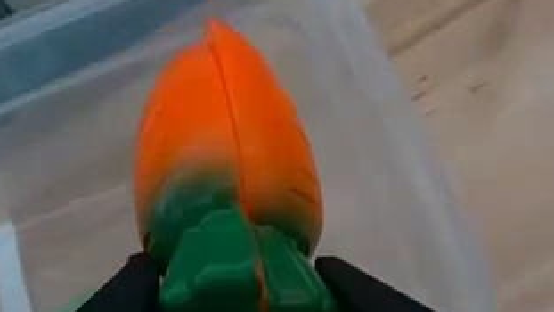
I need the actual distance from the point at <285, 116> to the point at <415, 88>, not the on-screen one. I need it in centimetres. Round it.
13
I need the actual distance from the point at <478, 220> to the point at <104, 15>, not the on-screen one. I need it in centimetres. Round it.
14
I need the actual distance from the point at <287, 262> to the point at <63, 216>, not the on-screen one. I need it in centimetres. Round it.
15
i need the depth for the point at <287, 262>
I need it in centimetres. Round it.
9
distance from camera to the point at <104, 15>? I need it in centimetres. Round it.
15
